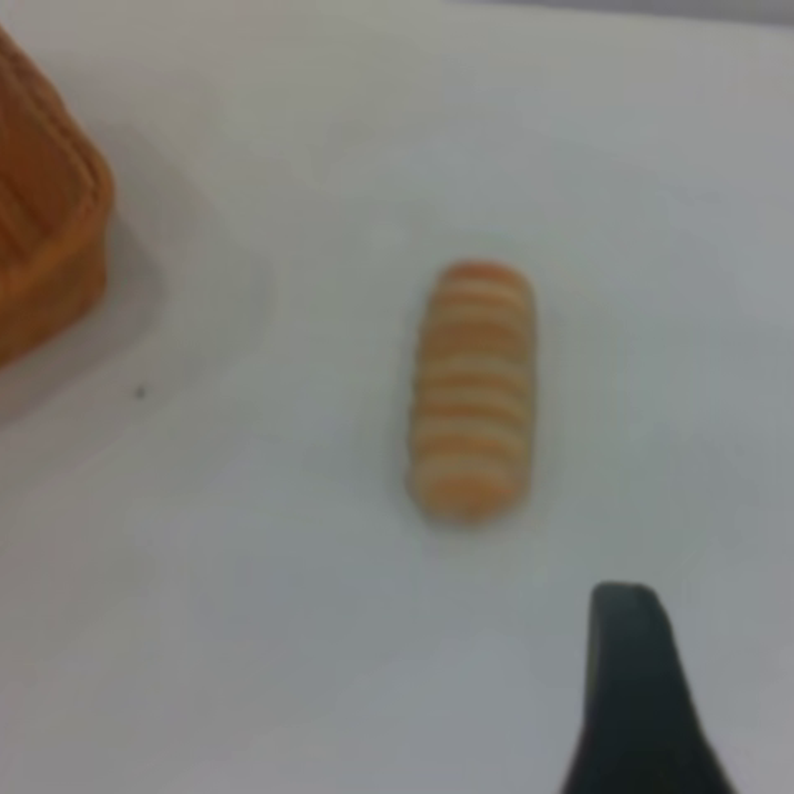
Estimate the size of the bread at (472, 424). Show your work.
Physical size ≈ 14.1 cm
Edge pixels: (468, 522), (479, 261)
Apparent size = √((479 - 468)² + (522 - 261)²) = 261 px
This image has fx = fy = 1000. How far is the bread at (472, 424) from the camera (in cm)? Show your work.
Depth = focal length × physical size / apparent size = 1000 × 14.1 / 261 = 54.0 cm
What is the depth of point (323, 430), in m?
0.539
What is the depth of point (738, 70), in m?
0.671
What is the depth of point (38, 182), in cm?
56.8
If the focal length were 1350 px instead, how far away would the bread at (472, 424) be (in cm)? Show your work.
Depth = focal length × physical size / apparent size = 1350 × 14.1 / 261 = 72.9 cm
